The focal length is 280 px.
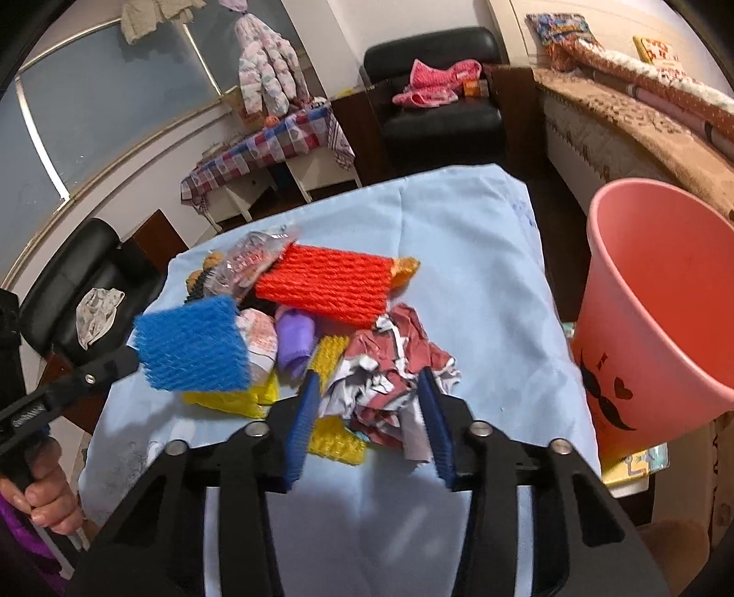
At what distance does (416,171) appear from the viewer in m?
1.228

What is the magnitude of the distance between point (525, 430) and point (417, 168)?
1304 millimetres

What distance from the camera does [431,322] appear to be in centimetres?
19.0

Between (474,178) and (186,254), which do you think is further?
(186,254)

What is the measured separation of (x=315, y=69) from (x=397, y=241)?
189.5 centimetres

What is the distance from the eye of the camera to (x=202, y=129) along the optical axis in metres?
1.648

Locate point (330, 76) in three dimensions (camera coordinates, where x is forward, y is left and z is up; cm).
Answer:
(140.9, 25.3, 149.1)

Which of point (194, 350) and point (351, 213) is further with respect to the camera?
point (351, 213)

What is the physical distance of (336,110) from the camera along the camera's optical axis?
1.075 meters

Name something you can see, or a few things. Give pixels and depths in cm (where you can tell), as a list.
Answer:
- yellow foam net [333,443]
- crumpled wrapper [390,367]: 12.3 cm
- pink bucket [661,294]

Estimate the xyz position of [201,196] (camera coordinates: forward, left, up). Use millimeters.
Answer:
(1674, 1200, 767)

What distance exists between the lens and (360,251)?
0.270 meters

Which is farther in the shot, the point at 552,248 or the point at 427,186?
the point at 552,248

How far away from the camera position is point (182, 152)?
154.3 centimetres

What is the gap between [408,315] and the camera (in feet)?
0.517

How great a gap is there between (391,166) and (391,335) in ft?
4.264

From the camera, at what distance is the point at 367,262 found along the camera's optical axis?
209 millimetres

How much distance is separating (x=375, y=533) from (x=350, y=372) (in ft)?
0.295
